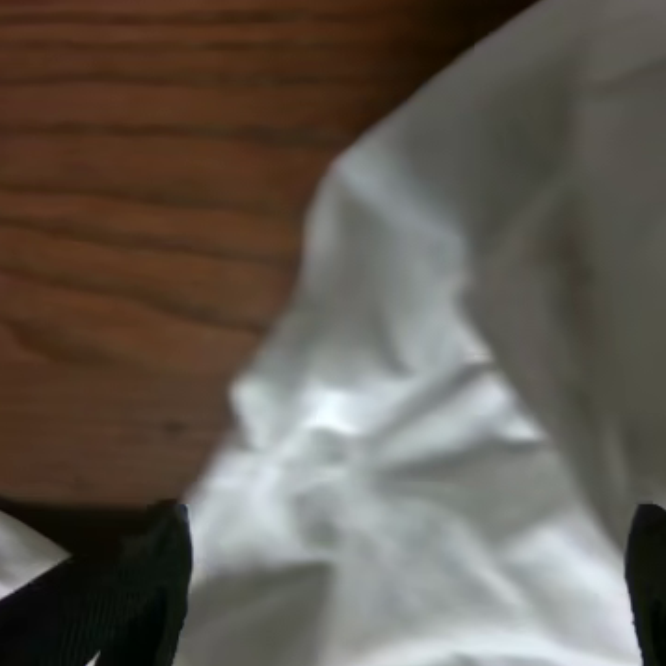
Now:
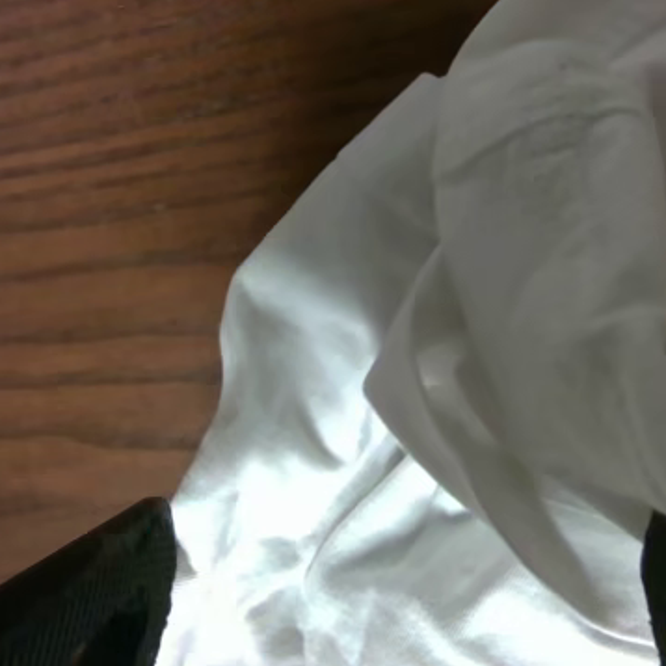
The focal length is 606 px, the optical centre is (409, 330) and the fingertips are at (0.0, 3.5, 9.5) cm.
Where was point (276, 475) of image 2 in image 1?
[341, 373]
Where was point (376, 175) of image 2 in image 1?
[506, 79]
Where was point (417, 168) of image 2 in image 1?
[556, 76]
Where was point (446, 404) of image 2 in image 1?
[539, 330]
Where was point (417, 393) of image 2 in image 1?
[518, 314]
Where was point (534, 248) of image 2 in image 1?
out of view
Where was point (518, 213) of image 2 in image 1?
out of view
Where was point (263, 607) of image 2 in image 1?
[303, 496]
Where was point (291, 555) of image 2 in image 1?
[339, 453]
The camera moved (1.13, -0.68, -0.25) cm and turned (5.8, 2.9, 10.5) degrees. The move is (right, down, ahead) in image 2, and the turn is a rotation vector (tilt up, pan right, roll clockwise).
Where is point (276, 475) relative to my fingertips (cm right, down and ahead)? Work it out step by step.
In image 1: (341, 373)
Lens distortion: small
With the camera's turn undone = (341, 373) rotated by (-5.8, -2.9, -10.5) degrees = (324, 450)
Disparity in x = 324 − 276 = 48 px
Pixels from centre = 324 − 409 = -85 px
Depth = (focal length × move right − pixels from centre × move ahead) ÷ disparity = (606 × 1.13 − (-85) × (-0.25)) ÷ 48 = (684.78 − 21.25) ÷ 48 = 663.53 ÷ 48 = 13.8 cm
Right of the camera = (x − centre x) × depth ÷ focal length = (276 − 409) × 13.8 ÷ 606 = -3.0 cm
Down from the camera = (y − centre y) × depth ÷ focal length = (475 − 330) × 13.8 ÷ 606 = 3.3 cm
Offset = (right, down, depth) − fingertips = (-3.0, 3.3, 13.8) − (0.0, 3.5, 9.5) = (-3.0, -0.2, 4.3) cm
Is that point where the fingertips would close? no
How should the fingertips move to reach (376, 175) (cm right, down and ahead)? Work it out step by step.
In image 1: (506, 79)
Lens distortion: small
With the camera's turn undone = (506, 79) rotated by (-5.8, -2.9, -10.5) degrees = (432, 139)
Disparity in x = 432 − 376 = 56 px
Pixels from centre = 432 − 409 = 23 px
Depth = (focal length × move right − pixels from centre × move ahead) ÷ disparity = (606 × 1.13 − 23 × (-0.25)) ÷ 56 = (684.78 − (-5.75)) ÷ 56 = 690.53 ÷ 56 = 12.3 cm
Right of the camera = (x − centre x) × depth ÷ focal length = (376 − 409) × 12.3 ÷ 606 = -0.7 cm
Down from the camera = (y − centre y) × depth ÷ focal length = (175 − 330) × 12.3 ÷ 606 = -3.1 cm
Offset = (right, down, depth) − fingertips = (-0.7, -3.1, 12.3) − (0.0, 3.5, 9.5) = (-0.7, -6.6, 2.8) cm
Is that point where the fingertips would close? no
